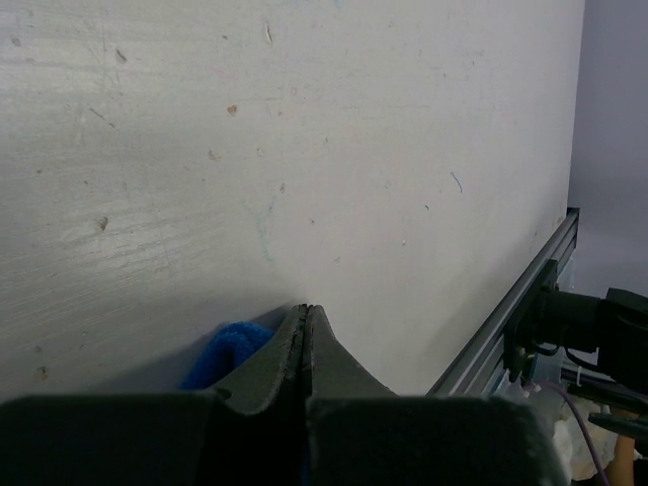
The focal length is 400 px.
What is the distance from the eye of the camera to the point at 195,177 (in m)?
0.112

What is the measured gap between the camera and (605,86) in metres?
0.585

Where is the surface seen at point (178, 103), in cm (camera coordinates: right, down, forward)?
(-4.1, -3.8, 10.5)

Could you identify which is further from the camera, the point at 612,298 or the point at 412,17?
the point at 612,298

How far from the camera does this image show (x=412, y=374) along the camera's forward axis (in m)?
0.242

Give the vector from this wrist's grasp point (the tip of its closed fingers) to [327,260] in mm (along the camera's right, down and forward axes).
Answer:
(7, -18, 15)

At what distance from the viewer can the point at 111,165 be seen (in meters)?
0.094

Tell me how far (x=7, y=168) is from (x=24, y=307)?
1.15 inches

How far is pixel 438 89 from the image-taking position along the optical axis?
0.223m

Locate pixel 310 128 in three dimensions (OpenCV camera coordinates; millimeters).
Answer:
(-7, -44, 146)

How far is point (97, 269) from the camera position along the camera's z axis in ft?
0.310

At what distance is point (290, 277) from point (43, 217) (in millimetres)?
80

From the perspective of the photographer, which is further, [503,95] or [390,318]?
[503,95]

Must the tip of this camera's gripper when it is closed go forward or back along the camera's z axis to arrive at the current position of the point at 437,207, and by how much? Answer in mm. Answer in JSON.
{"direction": "forward", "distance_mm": 91}

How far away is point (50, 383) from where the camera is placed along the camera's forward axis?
0.090 metres

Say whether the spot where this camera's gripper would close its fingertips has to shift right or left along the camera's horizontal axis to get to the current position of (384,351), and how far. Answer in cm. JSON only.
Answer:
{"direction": "right", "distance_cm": 3.7}

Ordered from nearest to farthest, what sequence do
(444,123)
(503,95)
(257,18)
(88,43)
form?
(88,43), (257,18), (444,123), (503,95)

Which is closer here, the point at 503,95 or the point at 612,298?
the point at 503,95

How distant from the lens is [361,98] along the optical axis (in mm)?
168

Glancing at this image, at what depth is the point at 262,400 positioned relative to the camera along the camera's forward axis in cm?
6.8

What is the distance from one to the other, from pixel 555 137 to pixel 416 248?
0.369 m

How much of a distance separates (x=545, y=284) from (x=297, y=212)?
0.431m

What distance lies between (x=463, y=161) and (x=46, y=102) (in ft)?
0.770

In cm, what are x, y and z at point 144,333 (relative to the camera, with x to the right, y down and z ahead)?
(-5.0, 2.3, 10.5)

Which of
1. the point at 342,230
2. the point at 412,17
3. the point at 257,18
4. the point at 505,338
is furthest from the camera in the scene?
the point at 505,338

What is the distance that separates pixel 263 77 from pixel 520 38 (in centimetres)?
29.8

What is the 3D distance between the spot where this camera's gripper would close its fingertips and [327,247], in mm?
28
